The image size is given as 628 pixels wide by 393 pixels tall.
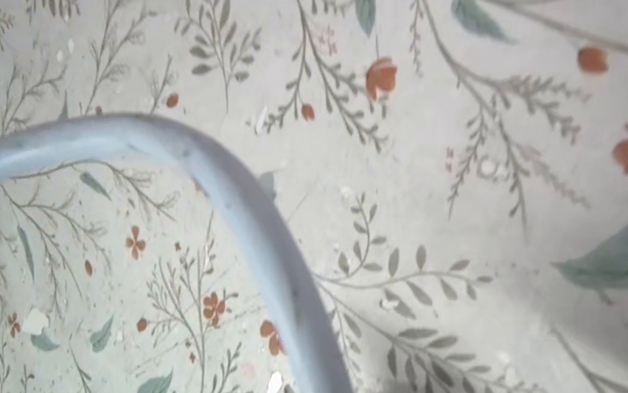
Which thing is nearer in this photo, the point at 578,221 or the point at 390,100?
the point at 578,221

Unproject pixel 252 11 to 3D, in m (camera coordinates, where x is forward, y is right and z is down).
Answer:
(0.200, -0.022, -0.065)

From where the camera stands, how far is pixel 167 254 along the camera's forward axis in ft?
0.74

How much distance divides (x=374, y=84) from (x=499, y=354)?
0.09 meters

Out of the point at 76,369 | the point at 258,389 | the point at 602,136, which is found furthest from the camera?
the point at 76,369

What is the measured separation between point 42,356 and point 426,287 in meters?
0.24

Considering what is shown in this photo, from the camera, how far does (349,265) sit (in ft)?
0.55

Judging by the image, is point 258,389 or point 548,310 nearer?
point 548,310

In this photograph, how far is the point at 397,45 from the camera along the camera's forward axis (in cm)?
16.1

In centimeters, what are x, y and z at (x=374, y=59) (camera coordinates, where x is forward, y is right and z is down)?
(16.6, 2.1, -4.1)

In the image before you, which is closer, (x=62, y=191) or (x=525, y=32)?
(x=525, y=32)

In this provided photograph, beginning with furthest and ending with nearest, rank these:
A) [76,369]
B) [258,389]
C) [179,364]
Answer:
[76,369]
[179,364]
[258,389]

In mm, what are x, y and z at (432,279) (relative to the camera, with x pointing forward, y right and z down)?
(150, 37, 25)

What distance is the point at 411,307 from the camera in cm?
15.3

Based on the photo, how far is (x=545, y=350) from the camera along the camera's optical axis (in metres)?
0.13

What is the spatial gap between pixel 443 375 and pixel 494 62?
0.09 meters

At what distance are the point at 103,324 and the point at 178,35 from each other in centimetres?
13.7

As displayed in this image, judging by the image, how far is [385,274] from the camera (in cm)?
16.0

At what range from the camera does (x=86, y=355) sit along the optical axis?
0.868ft

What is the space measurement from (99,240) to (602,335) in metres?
0.23

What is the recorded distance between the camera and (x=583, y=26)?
127mm

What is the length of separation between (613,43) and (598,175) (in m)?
0.03

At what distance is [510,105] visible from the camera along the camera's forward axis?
0.14m
